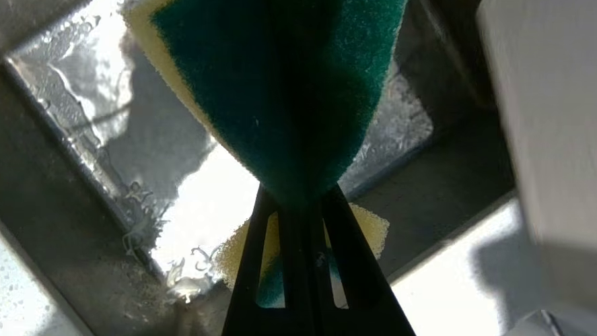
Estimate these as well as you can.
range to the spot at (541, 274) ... 385 mm
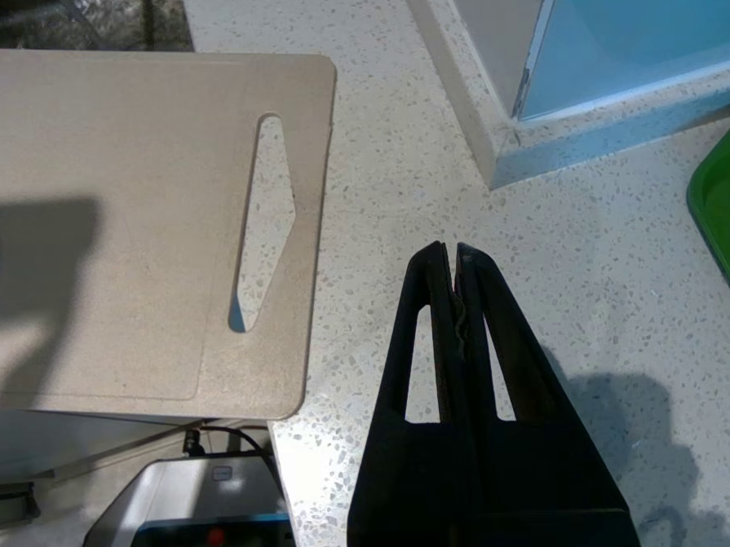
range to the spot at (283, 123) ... 374 mm
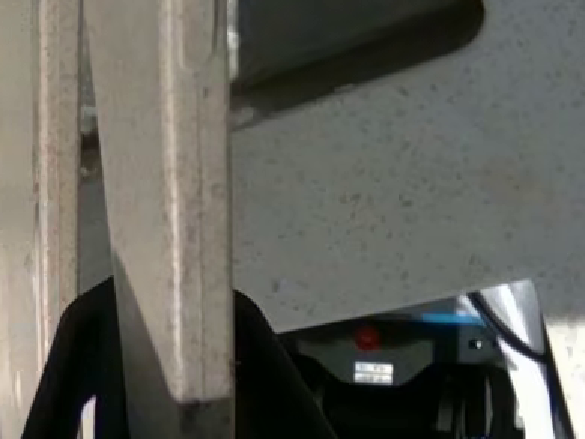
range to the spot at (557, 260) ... 450 mm
